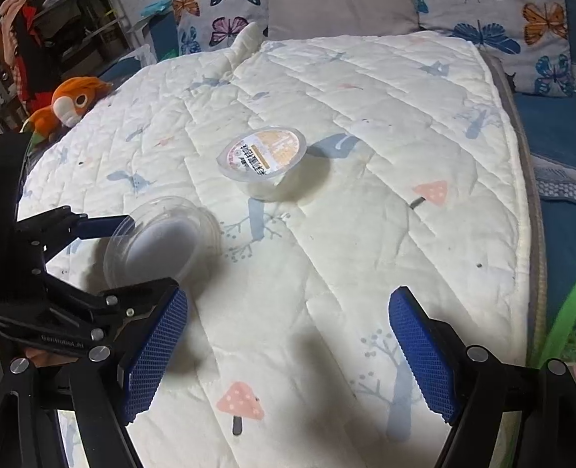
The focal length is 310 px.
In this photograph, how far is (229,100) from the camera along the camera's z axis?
36.5cm

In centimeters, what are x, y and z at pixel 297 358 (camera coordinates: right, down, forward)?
(0.5, 6.9, 16.1)

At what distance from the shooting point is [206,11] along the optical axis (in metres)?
1.002

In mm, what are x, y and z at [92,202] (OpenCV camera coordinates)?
(-234, -33, 315)

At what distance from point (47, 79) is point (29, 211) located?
136.8 centimetres

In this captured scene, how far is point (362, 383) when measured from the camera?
5.66 inches

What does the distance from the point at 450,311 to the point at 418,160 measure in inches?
4.97

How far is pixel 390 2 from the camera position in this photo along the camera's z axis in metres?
0.747

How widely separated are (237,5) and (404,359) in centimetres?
128.8

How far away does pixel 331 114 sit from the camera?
0.291 metres

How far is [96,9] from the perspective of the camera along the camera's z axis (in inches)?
52.99

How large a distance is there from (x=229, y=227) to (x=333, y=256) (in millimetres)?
84

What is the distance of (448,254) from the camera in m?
0.172

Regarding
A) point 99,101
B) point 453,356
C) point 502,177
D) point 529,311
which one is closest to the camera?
point 453,356

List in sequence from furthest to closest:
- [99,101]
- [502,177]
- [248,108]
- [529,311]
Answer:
1. [99,101]
2. [248,108]
3. [502,177]
4. [529,311]

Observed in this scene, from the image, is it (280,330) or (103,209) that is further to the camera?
(103,209)

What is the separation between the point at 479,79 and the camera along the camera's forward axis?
27.8cm

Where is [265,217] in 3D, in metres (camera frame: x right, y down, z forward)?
(-0.017, -0.012, 0.230)

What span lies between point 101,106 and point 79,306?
589 millimetres

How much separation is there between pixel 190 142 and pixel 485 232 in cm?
30.3

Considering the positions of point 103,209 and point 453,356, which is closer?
point 453,356

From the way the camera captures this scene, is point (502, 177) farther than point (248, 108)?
No

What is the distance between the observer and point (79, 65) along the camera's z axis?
146.4 cm
